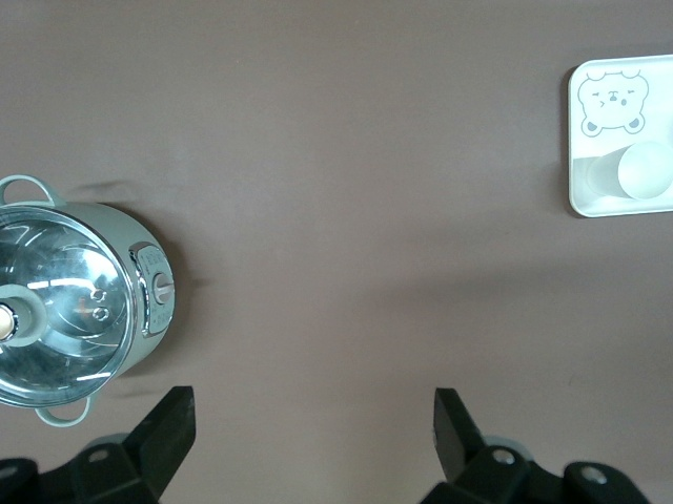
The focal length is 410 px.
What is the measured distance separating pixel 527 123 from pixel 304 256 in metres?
0.38

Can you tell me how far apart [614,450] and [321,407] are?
48.0 cm

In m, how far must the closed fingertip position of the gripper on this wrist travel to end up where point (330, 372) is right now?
0.48

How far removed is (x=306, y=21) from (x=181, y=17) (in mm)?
175

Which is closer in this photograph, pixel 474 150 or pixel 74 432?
pixel 474 150

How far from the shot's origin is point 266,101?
1.903 feet

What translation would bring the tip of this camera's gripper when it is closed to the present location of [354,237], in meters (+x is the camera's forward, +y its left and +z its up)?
(0.441, -0.033, 0.090)

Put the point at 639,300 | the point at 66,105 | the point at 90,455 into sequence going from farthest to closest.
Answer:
the point at 639,300 > the point at 66,105 > the point at 90,455

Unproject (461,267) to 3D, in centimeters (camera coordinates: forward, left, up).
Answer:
(61.3, -18.2, -1.6)

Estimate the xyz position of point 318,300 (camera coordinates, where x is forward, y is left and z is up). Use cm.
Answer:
(61.6, 3.3, -6.7)

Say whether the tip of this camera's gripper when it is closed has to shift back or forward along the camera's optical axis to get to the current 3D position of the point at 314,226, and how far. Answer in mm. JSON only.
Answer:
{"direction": "forward", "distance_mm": 438}

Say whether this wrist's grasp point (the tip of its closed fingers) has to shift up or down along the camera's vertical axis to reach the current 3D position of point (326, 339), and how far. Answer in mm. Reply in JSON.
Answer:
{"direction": "down", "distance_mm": 65}

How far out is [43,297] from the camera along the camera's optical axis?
0.52 meters

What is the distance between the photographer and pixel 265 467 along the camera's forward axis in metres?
0.65

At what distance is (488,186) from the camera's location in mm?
600

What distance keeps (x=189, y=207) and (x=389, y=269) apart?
0.31 meters

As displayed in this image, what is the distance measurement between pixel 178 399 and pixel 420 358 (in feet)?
1.75

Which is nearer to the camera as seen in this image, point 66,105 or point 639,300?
point 66,105

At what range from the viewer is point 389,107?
58.4 cm

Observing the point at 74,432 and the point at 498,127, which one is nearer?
the point at 498,127

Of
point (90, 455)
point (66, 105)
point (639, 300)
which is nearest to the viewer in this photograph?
point (90, 455)

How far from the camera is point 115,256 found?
1.528 ft

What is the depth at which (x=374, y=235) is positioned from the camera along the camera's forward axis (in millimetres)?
605

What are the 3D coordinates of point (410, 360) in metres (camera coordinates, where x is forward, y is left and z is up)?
(0.630, -0.109, -0.161)

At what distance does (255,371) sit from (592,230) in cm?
55.6

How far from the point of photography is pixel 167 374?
0.63 metres

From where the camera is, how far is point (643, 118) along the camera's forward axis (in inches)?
23.25
